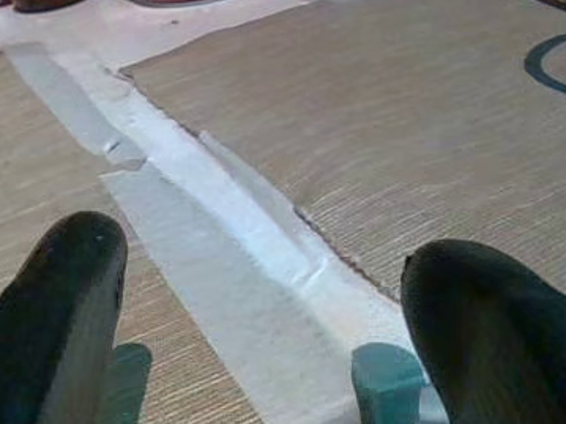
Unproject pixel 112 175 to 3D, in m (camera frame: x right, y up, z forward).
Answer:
(-0.060, 0.013, 0.220)

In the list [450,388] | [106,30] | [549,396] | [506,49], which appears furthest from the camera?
[106,30]

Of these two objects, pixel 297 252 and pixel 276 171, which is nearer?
pixel 297 252

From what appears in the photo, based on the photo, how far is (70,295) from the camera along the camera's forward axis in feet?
0.251

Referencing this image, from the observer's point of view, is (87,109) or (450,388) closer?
(450,388)

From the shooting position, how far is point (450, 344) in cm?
9.3

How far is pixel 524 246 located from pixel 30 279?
12.7 cm

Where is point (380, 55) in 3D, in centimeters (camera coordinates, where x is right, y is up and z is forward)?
(4.1, 6.7, 27.5)

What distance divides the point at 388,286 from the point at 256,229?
44 mm

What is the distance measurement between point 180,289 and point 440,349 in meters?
0.086

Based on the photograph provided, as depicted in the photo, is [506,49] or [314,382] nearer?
[314,382]

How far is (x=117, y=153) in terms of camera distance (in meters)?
0.233

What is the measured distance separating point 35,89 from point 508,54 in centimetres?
21.4

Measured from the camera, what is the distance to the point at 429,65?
0.262m

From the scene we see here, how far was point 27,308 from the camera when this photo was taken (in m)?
0.072

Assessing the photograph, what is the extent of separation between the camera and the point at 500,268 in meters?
0.088

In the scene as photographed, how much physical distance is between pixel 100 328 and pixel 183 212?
4.28 inches

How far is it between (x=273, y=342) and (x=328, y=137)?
0.096m

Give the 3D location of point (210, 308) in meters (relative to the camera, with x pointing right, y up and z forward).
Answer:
(-0.018, -0.024, 0.159)

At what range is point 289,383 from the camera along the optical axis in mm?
137

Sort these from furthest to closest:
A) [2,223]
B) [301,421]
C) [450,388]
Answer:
1. [2,223]
2. [301,421]
3. [450,388]

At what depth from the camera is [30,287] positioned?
7.7cm

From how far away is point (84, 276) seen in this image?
0.082 meters
